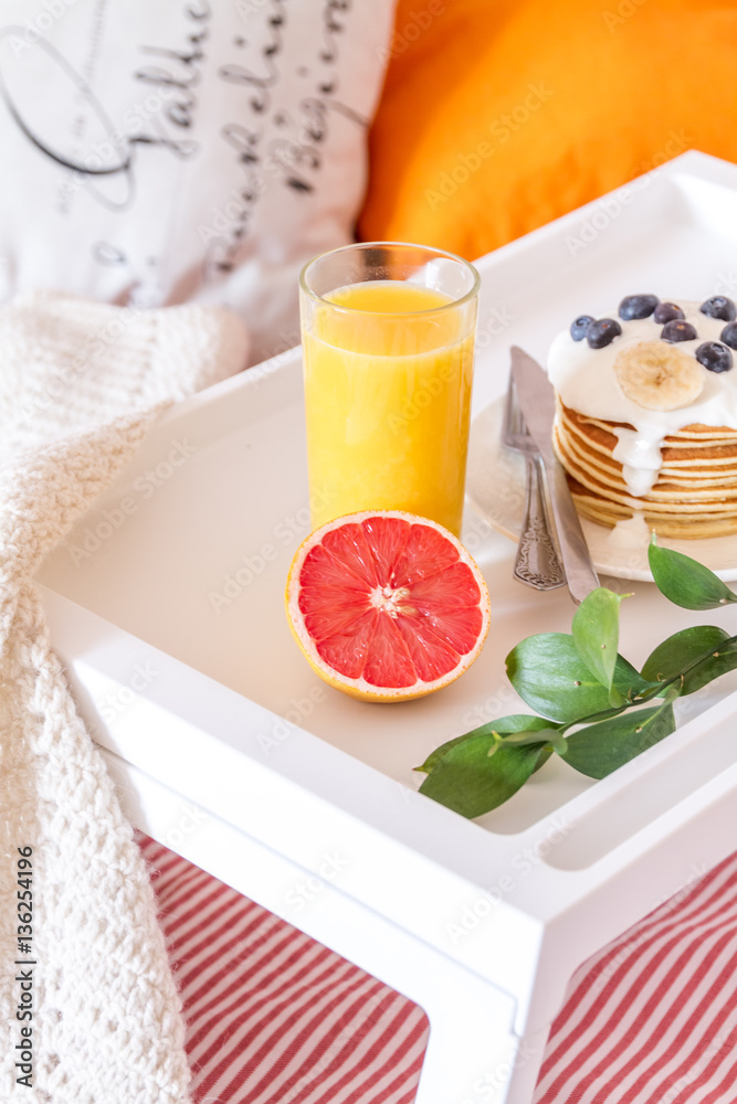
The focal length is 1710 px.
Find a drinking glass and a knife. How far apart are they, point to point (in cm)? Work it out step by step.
Drinking glass: at (388, 379), depth ≈ 76.3 cm
Knife: at (554, 469), depth ≈ 82.6 cm
Difference in the image plane ≈ 8.9 cm
Depth difference = 82.6 − 76.3 = 6.3 cm
Distance = √(difference in the image plane² + depth difference²) = √(8.9² + 6.3²) = 10.9 cm
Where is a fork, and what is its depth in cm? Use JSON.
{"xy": [535, 521], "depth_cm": 81.4}
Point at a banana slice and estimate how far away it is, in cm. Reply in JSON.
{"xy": [659, 375], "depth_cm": 79.8}
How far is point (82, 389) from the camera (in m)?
1.052
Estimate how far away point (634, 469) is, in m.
0.803
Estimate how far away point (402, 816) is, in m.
0.653
